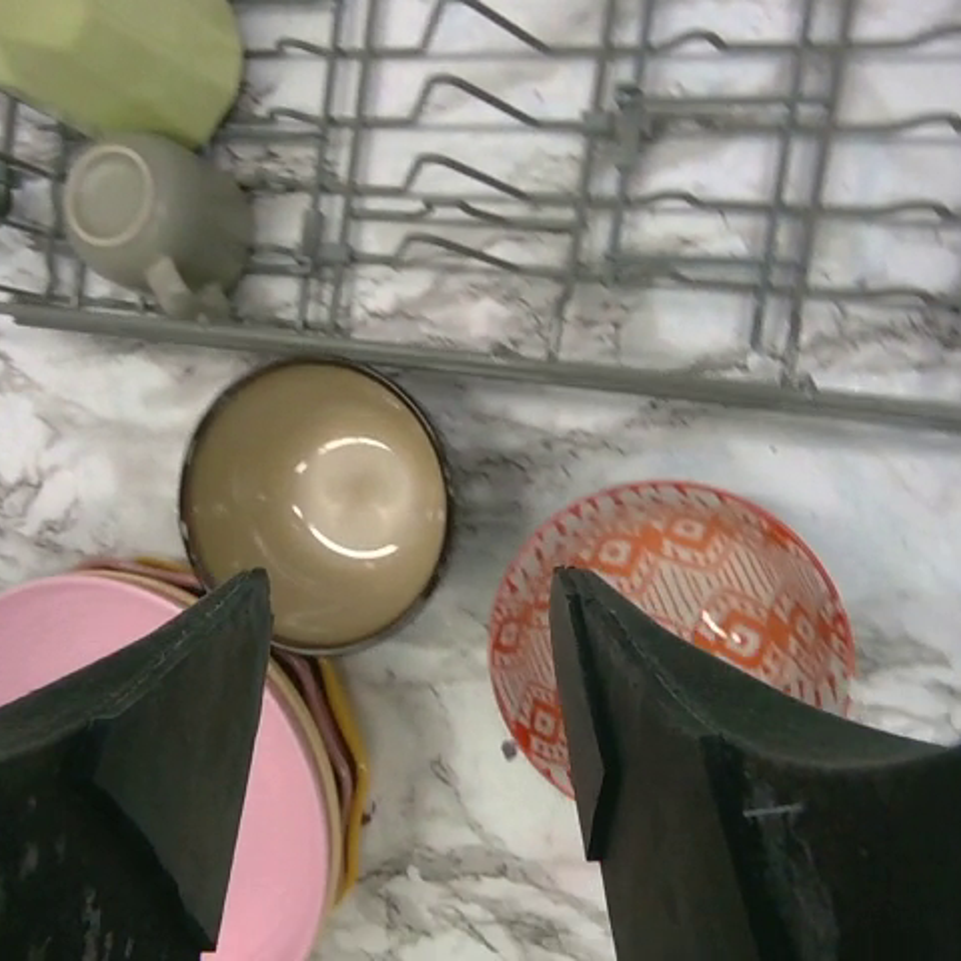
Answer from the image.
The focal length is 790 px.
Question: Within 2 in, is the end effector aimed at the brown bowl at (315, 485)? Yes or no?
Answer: no

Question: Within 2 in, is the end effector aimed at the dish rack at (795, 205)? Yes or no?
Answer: no

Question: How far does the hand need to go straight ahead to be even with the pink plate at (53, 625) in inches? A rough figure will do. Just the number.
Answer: 3

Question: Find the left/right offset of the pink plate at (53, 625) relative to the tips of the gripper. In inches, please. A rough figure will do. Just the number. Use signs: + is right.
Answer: -6

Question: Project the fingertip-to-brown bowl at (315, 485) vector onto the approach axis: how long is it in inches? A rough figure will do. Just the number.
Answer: 6

